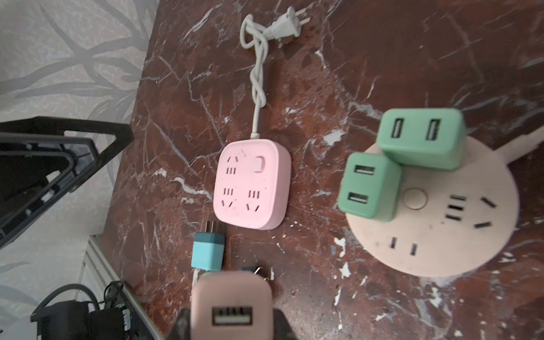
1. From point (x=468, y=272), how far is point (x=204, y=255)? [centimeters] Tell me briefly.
About 25.8 cm.
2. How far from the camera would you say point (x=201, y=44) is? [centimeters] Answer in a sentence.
I'd say 46.9 cm.
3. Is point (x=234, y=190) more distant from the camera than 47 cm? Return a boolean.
False
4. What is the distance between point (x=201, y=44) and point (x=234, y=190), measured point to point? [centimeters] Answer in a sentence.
I get 30.5 cm.
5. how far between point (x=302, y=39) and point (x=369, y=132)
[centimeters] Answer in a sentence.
My estimate is 14.5 cm.
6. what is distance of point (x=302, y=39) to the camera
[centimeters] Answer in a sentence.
That's 33.0 cm.
